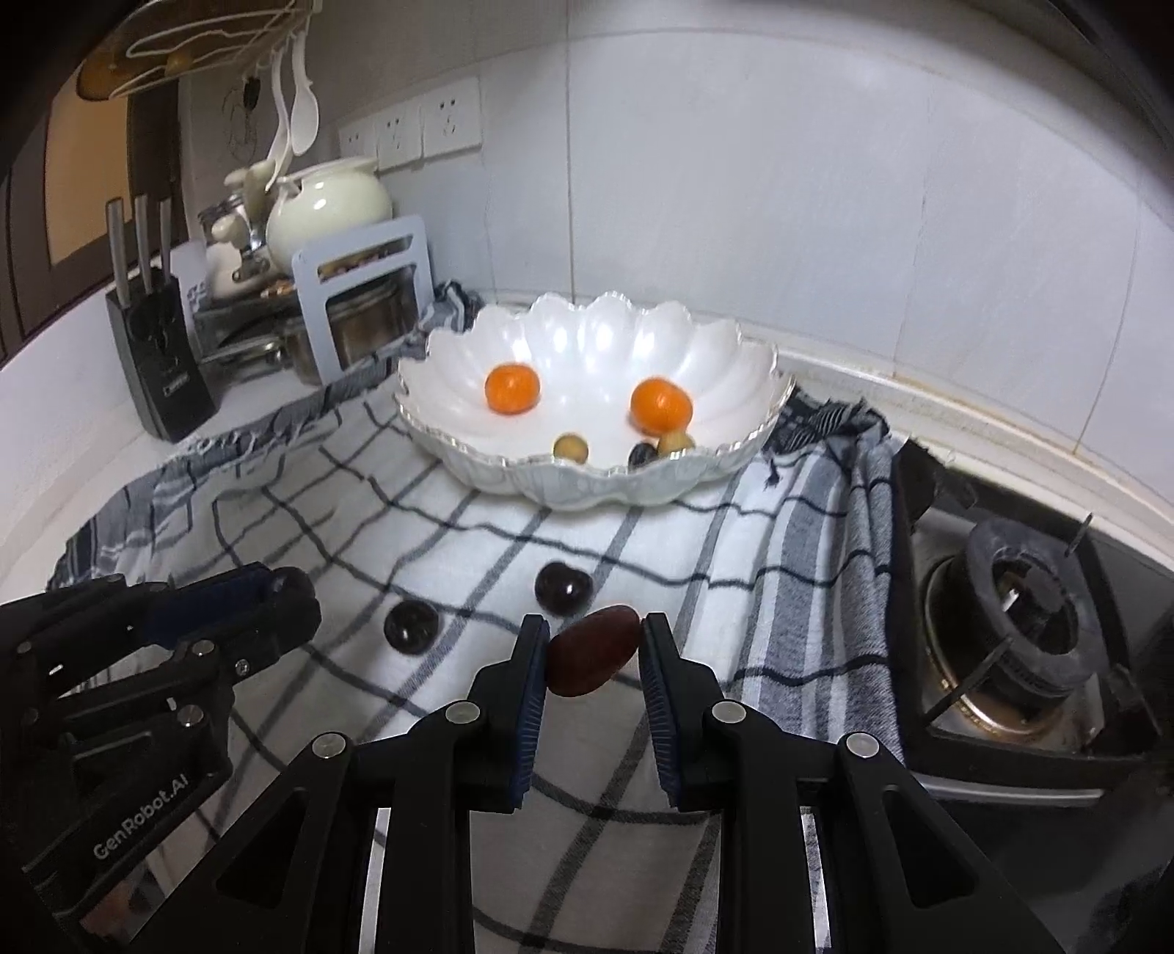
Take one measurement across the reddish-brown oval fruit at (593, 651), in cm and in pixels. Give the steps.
True size ≈ 1.8 cm
Edges: (577, 621), (609, 680)
Size in pixels = √((609 - 577)² + (680 - 621)²) = 67 px
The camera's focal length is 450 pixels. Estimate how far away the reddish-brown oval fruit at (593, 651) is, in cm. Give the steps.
Distance = focal length × true size / size in pixels = 450 × 1.8 / 67 = 12.1 cm
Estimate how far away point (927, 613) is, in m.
0.198
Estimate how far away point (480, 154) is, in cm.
37.8
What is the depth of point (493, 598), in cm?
23.2
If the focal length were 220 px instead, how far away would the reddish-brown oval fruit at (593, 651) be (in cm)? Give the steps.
Distance = focal length × true size / size in pixels = 220 × 1.8 / 67 = 5.9 cm
